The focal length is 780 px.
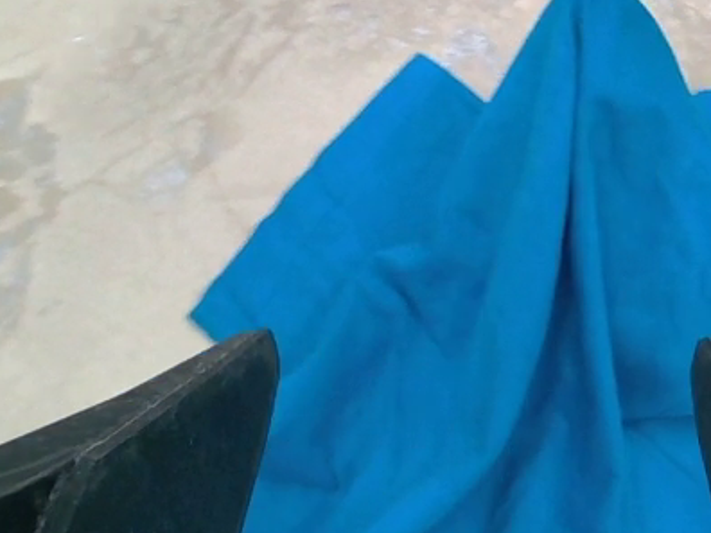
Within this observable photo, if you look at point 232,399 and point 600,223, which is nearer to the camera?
point 232,399

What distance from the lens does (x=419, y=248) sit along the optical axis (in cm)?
35.5

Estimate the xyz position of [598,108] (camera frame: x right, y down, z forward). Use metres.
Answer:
(0.102, -0.066, 0.311)

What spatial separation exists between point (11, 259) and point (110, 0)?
0.437 ft

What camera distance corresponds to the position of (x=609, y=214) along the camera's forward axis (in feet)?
1.05

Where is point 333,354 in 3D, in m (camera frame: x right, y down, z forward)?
(-0.008, 0.036, 0.332)

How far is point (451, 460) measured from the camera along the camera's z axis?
32.2cm

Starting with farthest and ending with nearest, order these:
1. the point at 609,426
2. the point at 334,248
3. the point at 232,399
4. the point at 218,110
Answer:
the point at 218,110 > the point at 334,248 > the point at 609,426 > the point at 232,399

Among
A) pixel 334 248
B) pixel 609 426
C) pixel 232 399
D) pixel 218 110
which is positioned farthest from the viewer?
pixel 218 110

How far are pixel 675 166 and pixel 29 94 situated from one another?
29.0 centimetres

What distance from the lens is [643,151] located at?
0.32 m

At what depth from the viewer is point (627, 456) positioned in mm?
323

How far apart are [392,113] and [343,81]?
1.16 inches

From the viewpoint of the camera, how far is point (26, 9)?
392mm

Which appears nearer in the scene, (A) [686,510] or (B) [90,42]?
(A) [686,510]

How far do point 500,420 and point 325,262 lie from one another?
0.10 m

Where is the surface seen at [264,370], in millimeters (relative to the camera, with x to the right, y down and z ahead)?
(-15, 19, 148)

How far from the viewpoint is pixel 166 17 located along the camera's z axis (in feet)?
1.29

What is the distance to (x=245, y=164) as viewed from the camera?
37.0 cm

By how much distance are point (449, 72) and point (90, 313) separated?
0.20m

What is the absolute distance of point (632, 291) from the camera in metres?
0.32

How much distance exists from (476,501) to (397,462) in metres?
0.04

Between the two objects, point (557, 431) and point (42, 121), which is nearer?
point (557, 431)
